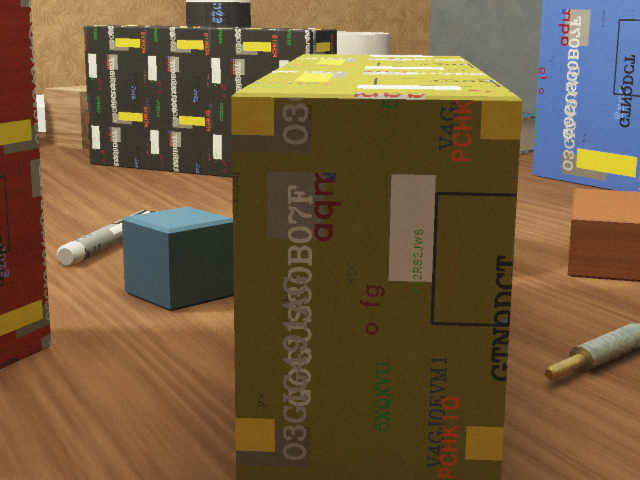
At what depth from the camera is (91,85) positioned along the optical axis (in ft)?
2.241

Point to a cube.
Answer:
[178,257]

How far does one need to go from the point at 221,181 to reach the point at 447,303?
43.7 centimetres

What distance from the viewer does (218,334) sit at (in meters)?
0.340

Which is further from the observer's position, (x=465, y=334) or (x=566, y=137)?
(x=566, y=137)

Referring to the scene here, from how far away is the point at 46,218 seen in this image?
1.712ft

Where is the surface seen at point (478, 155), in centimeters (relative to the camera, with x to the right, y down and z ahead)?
(3.3, -1.8, 20.5)

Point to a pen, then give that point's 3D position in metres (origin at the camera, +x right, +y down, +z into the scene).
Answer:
(92, 243), at (-0.103, 0.002, 0.438)

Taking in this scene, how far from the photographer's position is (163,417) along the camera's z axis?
0.891ft

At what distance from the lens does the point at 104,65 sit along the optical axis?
2.214ft

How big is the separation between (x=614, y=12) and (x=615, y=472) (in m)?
0.420

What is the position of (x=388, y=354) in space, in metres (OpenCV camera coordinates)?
(0.015, 0.025, 0.216)

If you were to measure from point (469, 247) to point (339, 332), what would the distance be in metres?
0.034

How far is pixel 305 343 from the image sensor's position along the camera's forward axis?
0.217 meters

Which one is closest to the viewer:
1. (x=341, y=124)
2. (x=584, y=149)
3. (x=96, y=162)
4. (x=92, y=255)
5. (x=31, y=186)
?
(x=341, y=124)

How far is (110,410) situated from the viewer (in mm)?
276

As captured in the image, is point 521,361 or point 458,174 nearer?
point 458,174

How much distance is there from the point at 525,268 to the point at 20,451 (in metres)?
0.250

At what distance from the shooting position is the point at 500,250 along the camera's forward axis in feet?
0.686
